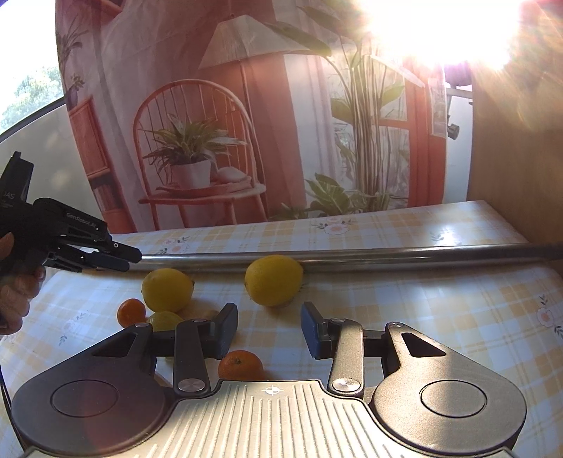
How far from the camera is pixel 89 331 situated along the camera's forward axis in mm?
289

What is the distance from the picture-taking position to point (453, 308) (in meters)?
0.223

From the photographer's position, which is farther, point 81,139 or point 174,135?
point 81,139

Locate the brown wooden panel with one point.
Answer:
[510, 159]

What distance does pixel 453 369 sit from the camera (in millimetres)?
53

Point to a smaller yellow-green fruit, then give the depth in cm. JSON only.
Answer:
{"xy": [164, 320], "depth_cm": 23.2}

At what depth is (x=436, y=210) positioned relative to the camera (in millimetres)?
405

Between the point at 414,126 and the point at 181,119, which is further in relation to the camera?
the point at 181,119

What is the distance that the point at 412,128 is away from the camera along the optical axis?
52.3 centimetres

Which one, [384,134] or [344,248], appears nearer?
[344,248]

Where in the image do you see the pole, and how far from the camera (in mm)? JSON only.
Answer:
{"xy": [352, 257], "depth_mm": 294}

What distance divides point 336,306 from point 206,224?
0.650 m

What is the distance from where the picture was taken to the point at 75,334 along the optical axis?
284 mm

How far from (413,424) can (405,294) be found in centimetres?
25.0

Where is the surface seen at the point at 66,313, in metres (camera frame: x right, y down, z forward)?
(-0.336, 0.109, 0.327)

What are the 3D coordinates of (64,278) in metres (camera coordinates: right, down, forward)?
(-0.428, 0.066, 0.422)

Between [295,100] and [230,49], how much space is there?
21.5 centimetres

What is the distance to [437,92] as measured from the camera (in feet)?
1.482

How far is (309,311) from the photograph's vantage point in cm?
12.1

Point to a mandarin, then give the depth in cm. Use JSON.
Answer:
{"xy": [131, 312], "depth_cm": 27.5}

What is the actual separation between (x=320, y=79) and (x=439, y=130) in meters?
0.316
